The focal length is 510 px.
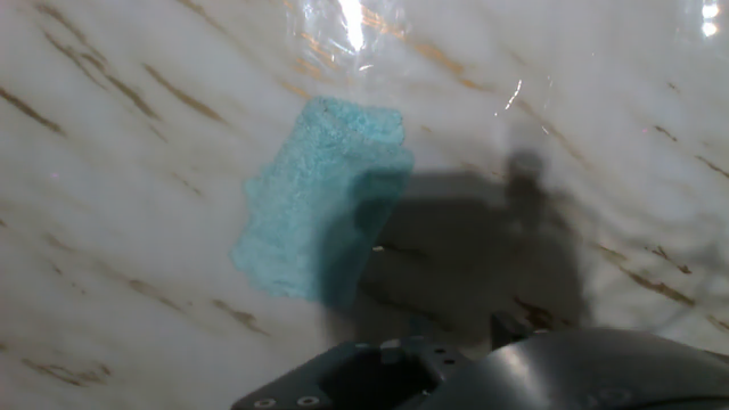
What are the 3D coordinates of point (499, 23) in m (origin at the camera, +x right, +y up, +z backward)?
(0.097, 0.140, -0.392)

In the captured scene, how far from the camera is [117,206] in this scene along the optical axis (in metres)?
0.42

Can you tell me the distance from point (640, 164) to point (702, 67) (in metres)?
0.09

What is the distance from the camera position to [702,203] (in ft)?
1.40

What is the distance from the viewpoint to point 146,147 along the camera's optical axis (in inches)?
16.06

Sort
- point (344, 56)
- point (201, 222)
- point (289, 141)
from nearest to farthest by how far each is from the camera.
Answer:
point (289, 141) → point (344, 56) → point (201, 222)

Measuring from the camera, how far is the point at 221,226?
423mm

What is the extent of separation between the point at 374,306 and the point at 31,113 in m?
0.31

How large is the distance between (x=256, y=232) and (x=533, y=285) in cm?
23.4

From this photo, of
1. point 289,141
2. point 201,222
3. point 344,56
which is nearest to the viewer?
point 289,141

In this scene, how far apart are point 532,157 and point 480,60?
0.09 meters

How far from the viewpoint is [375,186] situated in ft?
1.24

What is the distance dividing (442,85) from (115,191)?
0.27 meters

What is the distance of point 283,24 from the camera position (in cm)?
39.0

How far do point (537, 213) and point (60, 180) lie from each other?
1.262ft

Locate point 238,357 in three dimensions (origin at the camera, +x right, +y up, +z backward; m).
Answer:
(-0.115, -0.130, -0.448)

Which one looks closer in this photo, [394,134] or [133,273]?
[394,134]

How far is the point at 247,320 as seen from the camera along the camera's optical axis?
17.35 inches

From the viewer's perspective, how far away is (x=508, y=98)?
15.94 inches

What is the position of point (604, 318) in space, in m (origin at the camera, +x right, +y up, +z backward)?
(0.200, -0.096, -0.445)

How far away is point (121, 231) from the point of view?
42.2cm

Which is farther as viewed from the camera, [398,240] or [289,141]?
[398,240]

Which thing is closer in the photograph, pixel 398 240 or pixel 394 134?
pixel 394 134
